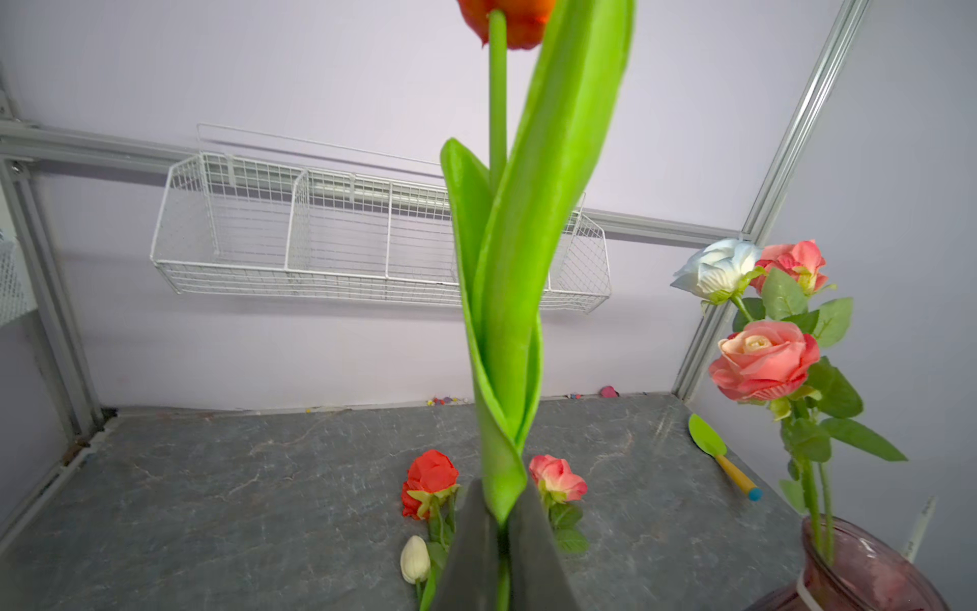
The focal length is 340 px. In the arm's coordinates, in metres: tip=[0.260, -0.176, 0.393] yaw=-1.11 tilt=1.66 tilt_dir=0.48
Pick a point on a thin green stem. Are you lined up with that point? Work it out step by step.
Thin green stem: at (829, 520)
Spot straight below the gripper: (493, 495)
Offset right in the picture ≈ 0.337 m
Offset up in the picture ≈ 0.151 m, after correcting for the viewing angle (in raw pixels, the point is below the landing spot)
Picture right, in the arm's axes = (cos(yaw), sin(yaw)) = (cos(-1.11), sin(-1.11)) = (0.445, -0.896)
Picture up, in the arm's axes = (-sin(yaw), cos(yaw)) = (0.896, 0.445)
Move = offset right × picture right + offset up × picture up = 0.337 × (0.445, -0.896) + 0.151 × (0.896, 0.445) = (0.285, -0.235) m
Goal = tip + move = (0.260, -0.176) + (0.285, -0.235) = (0.545, -0.411) m
Distance to move = √(0.285² + (-0.235)²) = 0.369 m
Lined up (within 0.02 m)? 0.369 ≥ 0.02, so no
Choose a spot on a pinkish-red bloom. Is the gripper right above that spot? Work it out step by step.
Pinkish-red bloom: at (765, 361)
Spot straight below the gripper: (493, 495)
Offset right in the picture ≈ 0.224 m
Offset up in the picture ≈ 0.169 m
Picture right, in the arm's axes = (cos(yaw), sin(yaw)) = (cos(-1.11), sin(-1.11)) = (0.445, -0.896)
Picture up, in the arm's axes = (-sin(yaw), cos(yaw)) = (0.896, 0.445)
Move = offset right × picture right + offset up × picture up = 0.224 × (0.445, -0.896) + 0.169 × (0.896, 0.445) = (0.251, -0.125) m
Goal = tip + move = (0.260, -0.176) + (0.251, -0.125) = (0.511, -0.301) m
Distance to move = √(0.251² + (-0.125)²) = 0.280 m
Lined up (within 0.02 m)? 0.280 ≥ 0.02, so no
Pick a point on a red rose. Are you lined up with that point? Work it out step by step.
Red rose: at (432, 474)
Spot straight below the gripper: (493, 495)
Offset right in the picture ≈ -0.028 m
Offset up in the picture ≈ 0.296 m
Picture right, in the arm's axes = (cos(yaw), sin(yaw)) = (cos(-1.11), sin(-1.11)) = (0.445, -0.896)
Picture up, in the arm's axes = (-sin(yaw), cos(yaw)) = (0.896, 0.445)
Move = offset right × picture right + offset up × picture up = -0.028 × (0.445, -0.896) + 0.296 × (0.896, 0.445) = (0.253, 0.157) m
Goal = tip + move = (0.260, -0.176) + (0.253, 0.157) = (0.513, -0.019) m
Distance to move = √(0.253² + 0.157²) = 0.298 m
Lined up (within 0.02 m)? 0.298 ≥ 0.02, so no
